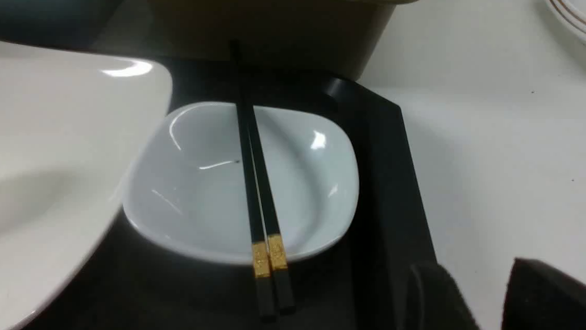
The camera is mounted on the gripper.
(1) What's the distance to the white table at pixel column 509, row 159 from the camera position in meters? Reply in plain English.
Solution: About 0.342 meters.
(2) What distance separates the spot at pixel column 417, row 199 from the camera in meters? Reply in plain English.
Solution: Roughly 0.255 meters.
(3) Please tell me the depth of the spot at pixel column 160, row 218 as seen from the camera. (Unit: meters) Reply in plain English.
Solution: The depth is 0.241 meters.
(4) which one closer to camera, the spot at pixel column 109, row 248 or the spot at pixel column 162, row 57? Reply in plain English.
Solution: The spot at pixel column 109, row 248 is the nearer one.
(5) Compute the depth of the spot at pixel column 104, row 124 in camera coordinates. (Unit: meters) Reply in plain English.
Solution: 0.300 meters from the camera.
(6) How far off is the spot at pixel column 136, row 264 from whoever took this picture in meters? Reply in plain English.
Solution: The camera is 0.245 meters from the spot at pixel column 136, row 264.
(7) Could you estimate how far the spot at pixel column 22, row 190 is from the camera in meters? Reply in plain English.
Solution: About 0.270 meters.
